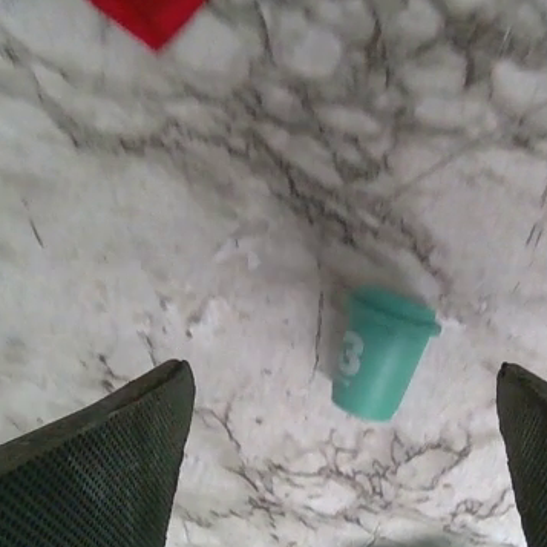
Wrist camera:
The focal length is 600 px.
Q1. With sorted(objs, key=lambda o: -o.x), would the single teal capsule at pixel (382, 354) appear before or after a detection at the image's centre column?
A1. before

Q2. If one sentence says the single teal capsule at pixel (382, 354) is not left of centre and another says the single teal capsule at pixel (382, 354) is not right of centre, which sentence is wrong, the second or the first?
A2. the second

